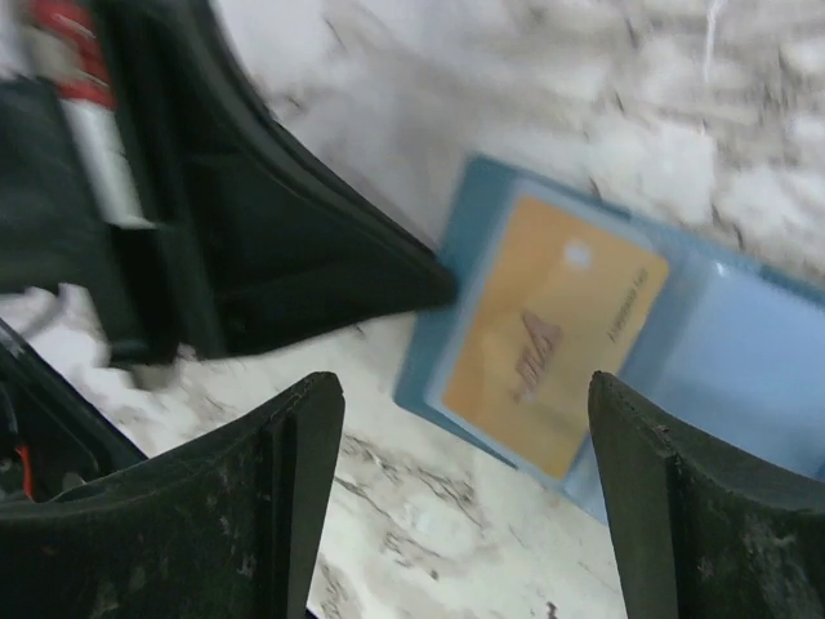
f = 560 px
A gripper closing on the yellow card near (572, 286) needs an opening of about 5.2 cm.
The actual length of the yellow card near (572, 286) is close to 8.4 cm.
Along the camera's viewing axis, the yellow card near (572, 286) is 18.2 cm out.
